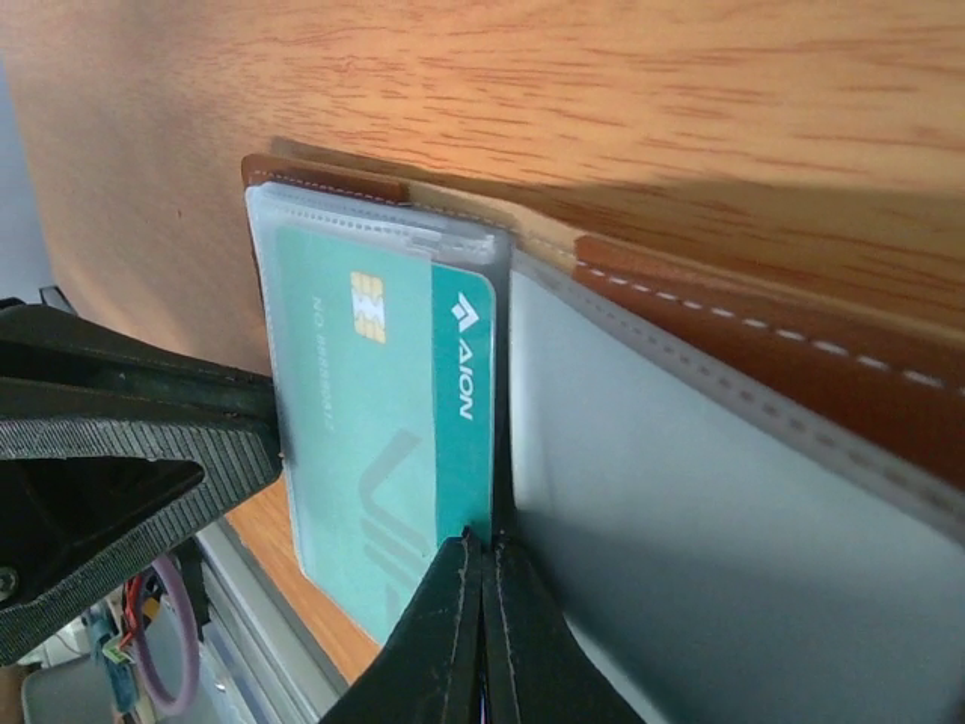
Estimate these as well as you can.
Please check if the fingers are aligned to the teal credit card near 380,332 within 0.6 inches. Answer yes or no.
No.

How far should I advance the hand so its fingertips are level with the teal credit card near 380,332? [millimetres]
17 millimetres.

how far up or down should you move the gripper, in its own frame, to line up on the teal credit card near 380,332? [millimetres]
Up 34 millimetres.

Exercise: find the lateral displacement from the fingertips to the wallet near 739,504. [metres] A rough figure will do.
Right 0.03 metres.

